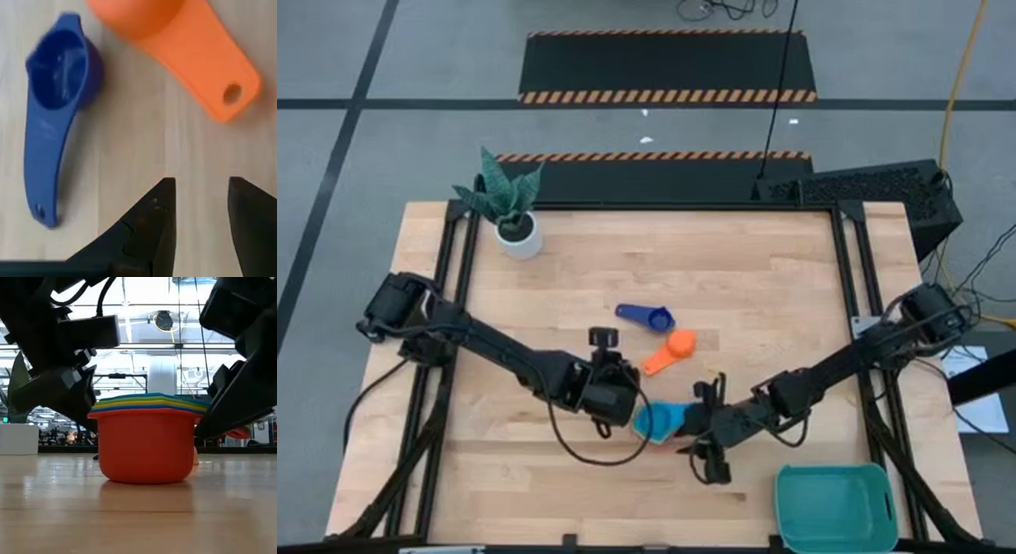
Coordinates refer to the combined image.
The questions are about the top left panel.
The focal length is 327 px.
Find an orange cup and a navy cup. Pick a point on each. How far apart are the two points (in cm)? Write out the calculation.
Orange cup: at (170, 24), depth ≈ 17.9 cm
Navy cup: at (54, 115), depth ≈ 19.3 cm
Difference across the image ≈ 8.4 cm
Depth difference = 19.3 − 17.9 = 1.4 cm
Total distance = √(difference across the image² + depth difference²) = √(8.4² + 1.4²) = 8.5 cm
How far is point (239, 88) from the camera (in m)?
0.15
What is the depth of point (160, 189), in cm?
9.4
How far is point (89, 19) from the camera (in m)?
0.22
